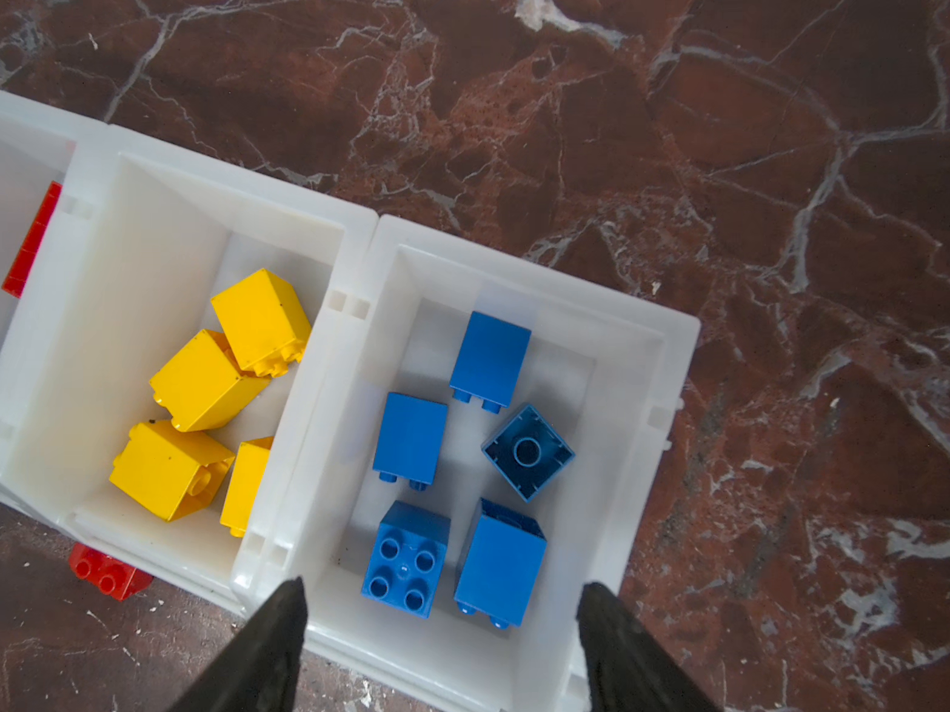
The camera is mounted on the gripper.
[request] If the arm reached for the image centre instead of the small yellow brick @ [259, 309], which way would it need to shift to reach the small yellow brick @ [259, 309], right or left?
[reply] left
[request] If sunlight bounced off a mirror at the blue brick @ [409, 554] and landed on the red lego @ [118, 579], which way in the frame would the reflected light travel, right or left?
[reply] left
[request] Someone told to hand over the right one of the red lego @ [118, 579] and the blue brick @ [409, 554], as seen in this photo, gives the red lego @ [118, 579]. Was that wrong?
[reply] yes
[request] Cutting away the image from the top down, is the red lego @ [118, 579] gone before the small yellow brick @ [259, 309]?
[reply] no
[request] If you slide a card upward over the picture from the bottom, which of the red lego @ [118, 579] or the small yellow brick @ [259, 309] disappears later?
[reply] the small yellow brick
